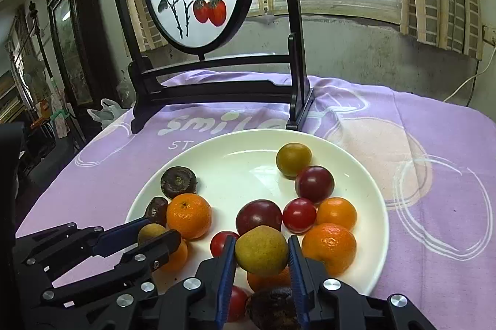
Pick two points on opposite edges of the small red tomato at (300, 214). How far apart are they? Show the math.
Actual size ≈ 3.0 cm
Edges: (284, 223), (314, 208)
Size in pixels = √((314 - 284)² + (223 - 208)²) = 34 px
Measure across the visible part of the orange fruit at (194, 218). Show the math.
Actual size ≈ 4.5 cm
Edges: (170, 201), (209, 229)
Size in pixels = √((209 - 170)² + (229 - 201)²) = 48 px
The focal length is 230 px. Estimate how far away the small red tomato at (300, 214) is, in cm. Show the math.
Distance from the camera = focal length · actual size / size in pixels = 230 · 3.0 / 34 = 20.3 cm
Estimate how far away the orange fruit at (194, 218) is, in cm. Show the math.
Distance from the camera = focal length · actual size / size in pixels = 230 · 4.5 / 48 = 21.6 cm
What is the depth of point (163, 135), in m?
0.37
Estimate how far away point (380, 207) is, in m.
0.18
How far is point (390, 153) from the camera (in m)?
0.26
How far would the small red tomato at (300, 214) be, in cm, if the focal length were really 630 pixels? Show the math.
Distance from the camera = focal length · actual size / size in pixels = 630 · 3.0 / 34 = 55.6 cm
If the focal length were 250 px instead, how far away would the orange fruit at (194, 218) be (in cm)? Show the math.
Distance from the camera = focal length · actual size / size in pixels = 250 · 4.5 / 48 = 23.4 cm
